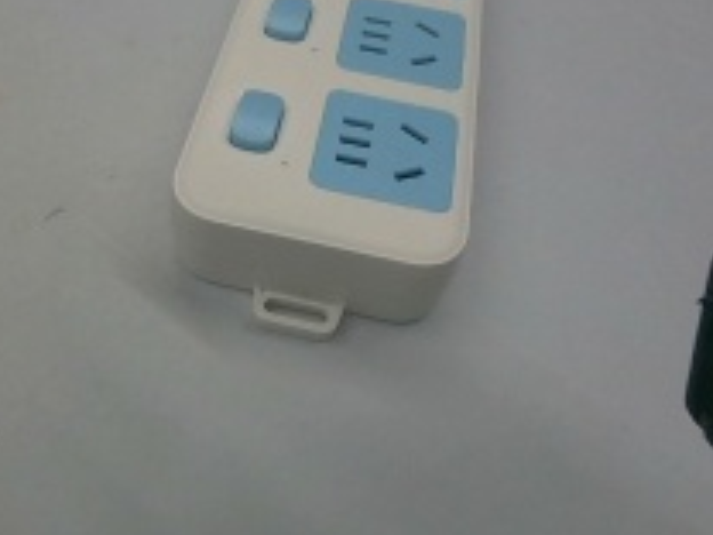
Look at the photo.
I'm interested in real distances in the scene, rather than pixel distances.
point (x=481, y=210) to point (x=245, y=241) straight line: 8 centimetres
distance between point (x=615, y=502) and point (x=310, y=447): 7 centimetres
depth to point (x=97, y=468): 16 centimetres
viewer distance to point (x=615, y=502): 18 centimetres
